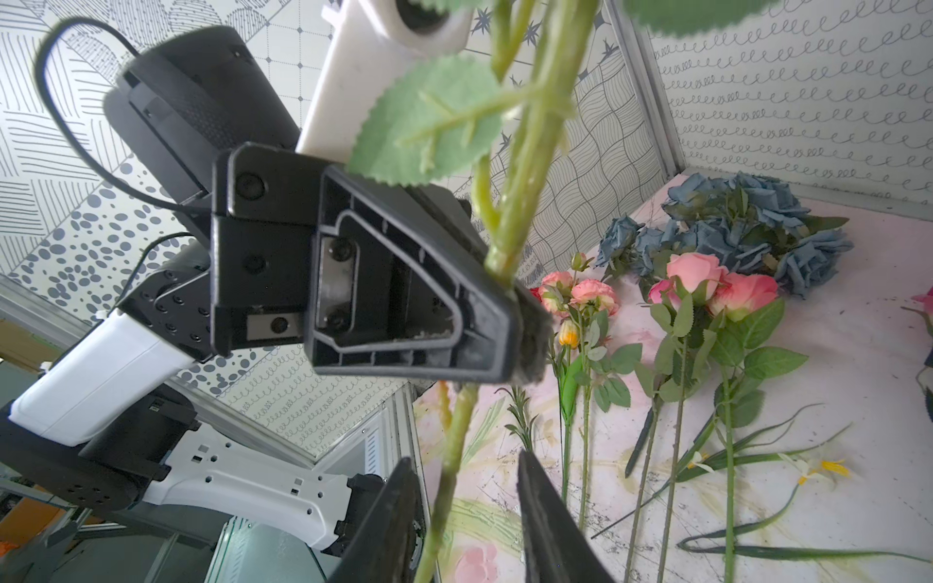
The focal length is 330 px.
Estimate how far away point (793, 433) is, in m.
0.321
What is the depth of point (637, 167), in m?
0.689
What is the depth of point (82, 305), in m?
0.535
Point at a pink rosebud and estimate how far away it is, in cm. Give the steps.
Position in the image: (746, 292)
Edges: (741, 319), (743, 275)
Span in the image = √((743 - 741)² + (319 - 275)²) = 44 px
Real span ≈ 4.8 cm
Depth = focal length × real span / span in the image = 330 × 4.8 / 44 = 36.0 cm
